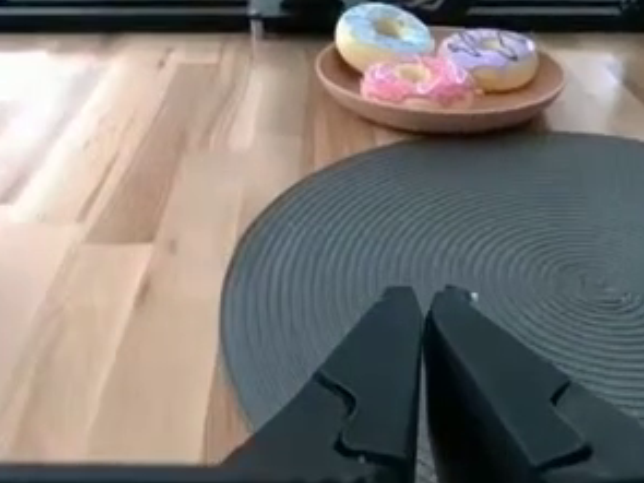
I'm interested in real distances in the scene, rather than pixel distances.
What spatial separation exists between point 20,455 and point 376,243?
0.658ft

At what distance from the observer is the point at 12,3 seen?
0.737 m

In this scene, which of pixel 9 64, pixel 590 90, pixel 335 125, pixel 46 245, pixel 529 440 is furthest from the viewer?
pixel 9 64

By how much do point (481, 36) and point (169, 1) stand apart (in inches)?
13.65

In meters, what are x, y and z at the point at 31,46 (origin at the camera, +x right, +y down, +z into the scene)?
(-0.275, -0.185, 0.680)

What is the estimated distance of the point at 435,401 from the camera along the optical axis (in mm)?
89

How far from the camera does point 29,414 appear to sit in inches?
11.73

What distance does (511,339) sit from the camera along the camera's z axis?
8.3 cm

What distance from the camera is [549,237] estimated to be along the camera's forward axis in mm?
396

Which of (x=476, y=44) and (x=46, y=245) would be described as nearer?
(x=46, y=245)

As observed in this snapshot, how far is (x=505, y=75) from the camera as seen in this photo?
54.4 centimetres

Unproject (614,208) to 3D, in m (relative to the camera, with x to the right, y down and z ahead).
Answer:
(0.179, -0.020, 0.420)

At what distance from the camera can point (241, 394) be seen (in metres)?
0.301

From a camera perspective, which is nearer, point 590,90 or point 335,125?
point 335,125

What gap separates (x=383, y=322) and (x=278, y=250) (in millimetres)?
303

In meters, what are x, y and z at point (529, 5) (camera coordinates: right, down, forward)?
(0.224, -0.254, 0.736)

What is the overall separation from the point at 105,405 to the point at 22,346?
6.1 centimetres

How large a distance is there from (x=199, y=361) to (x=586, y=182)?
10.77 inches

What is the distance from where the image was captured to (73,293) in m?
0.363

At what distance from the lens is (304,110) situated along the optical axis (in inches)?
21.71

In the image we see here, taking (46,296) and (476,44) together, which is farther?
(476,44)

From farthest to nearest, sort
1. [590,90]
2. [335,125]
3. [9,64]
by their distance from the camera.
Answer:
[9,64], [590,90], [335,125]

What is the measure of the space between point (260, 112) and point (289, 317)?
0.816ft
